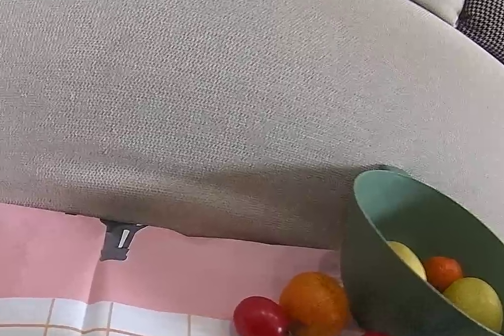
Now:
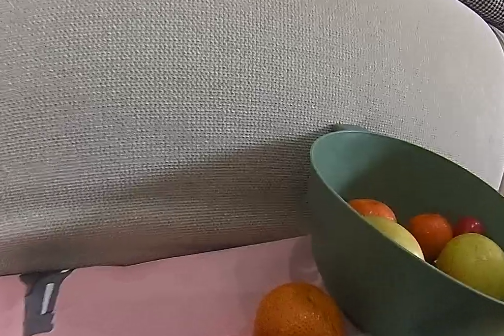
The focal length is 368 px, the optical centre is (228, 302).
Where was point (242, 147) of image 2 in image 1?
[304, 166]
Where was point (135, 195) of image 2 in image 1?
[212, 181]
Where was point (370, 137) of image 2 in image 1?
[409, 181]
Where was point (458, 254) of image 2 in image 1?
[461, 291]
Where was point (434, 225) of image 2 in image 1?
[448, 266]
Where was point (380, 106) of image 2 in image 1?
[425, 159]
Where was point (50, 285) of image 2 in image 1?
[127, 230]
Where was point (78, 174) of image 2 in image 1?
[171, 152]
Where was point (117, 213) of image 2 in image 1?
[193, 191]
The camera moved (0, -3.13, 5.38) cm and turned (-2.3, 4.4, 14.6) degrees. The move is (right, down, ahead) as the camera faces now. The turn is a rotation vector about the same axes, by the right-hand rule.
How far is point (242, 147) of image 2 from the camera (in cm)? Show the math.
In image 1: (304, 166)
Lens distortion: too large to triangulate
Depth by eye ≈ 24.3 cm
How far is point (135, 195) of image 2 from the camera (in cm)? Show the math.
In image 1: (212, 181)
Lens distortion: too large to triangulate
Depth by eye ≈ 23.5 cm
